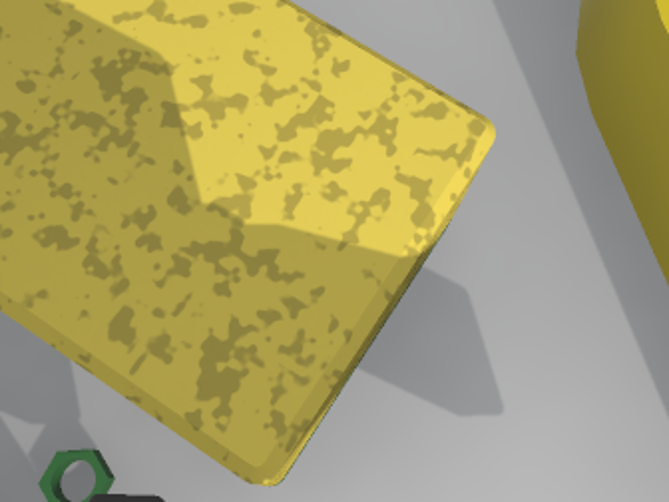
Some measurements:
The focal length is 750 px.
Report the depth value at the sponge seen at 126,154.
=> 10 centimetres
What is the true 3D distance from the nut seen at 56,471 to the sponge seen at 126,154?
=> 6 centimetres
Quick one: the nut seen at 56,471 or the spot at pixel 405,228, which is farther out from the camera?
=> The nut seen at 56,471
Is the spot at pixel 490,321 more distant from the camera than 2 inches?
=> Yes
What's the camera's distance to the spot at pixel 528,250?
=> 14 centimetres
